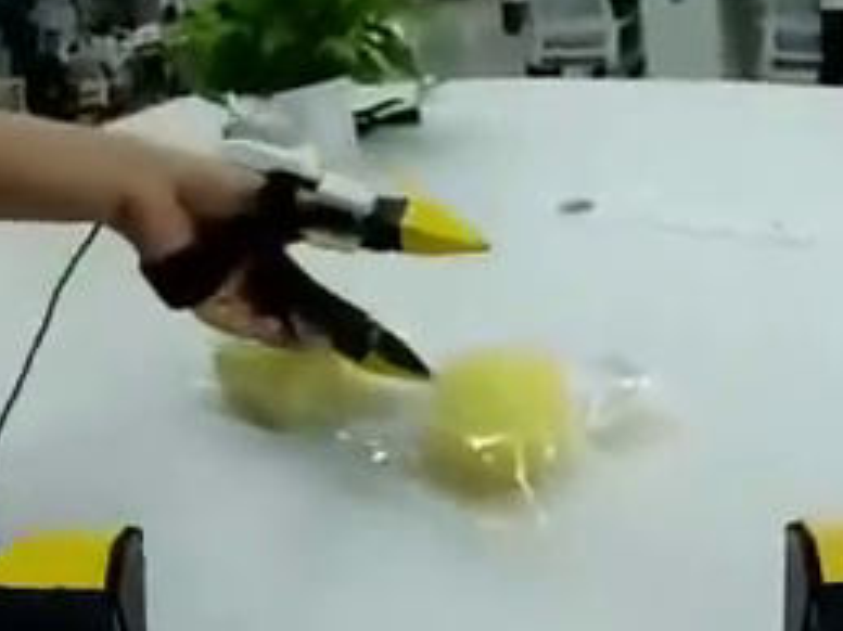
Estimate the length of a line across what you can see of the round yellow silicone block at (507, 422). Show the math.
Physical size ~ 8.1 cm
Endpoints: (428, 422), (574, 422)
Size in the image = 574 - 428 = 146 px
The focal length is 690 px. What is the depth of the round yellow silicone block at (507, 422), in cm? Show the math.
Depth = focal length * physical size / size in the image = 690 * 8.1 / 146 = 38.3 cm
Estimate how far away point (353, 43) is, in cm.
89.5
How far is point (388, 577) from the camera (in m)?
0.311
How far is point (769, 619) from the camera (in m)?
0.244
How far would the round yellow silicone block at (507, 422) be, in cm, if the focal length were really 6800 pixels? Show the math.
Depth = focal length * physical size / size in the image = 6800 * 8.1 / 146 = 377.3 cm
